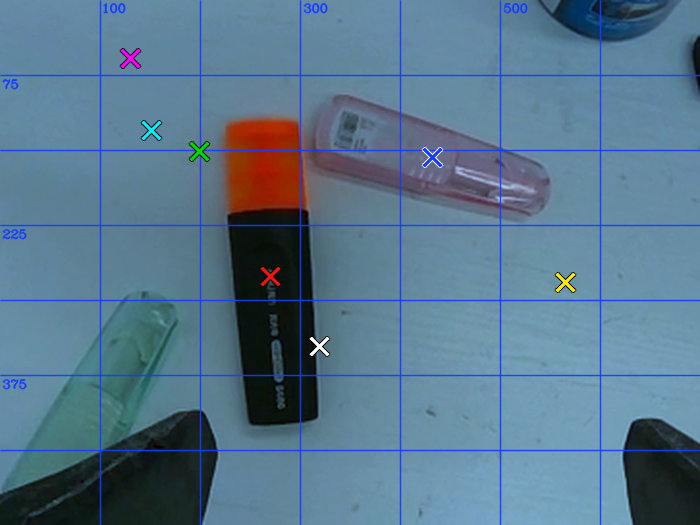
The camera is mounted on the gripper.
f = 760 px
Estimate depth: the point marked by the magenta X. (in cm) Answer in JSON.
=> {"result_cm": 29.2}
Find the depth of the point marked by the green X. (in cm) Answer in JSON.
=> {"result_cm": 28.6}
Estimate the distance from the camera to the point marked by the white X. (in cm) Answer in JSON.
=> {"result_cm": 27.3}
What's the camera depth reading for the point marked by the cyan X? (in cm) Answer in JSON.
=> {"result_cm": 28.7}
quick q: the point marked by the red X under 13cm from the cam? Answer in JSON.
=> {"result": false}
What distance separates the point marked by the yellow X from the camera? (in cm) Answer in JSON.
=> {"result_cm": 27.6}
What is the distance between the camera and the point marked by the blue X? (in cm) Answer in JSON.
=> {"result_cm": 27.1}
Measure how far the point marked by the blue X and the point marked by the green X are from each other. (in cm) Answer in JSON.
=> {"result_cm": 8.4}
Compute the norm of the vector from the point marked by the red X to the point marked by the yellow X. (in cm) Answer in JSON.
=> {"result_cm": 10.7}
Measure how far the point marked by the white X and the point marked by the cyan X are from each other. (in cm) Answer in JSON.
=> {"result_cm": 9.8}
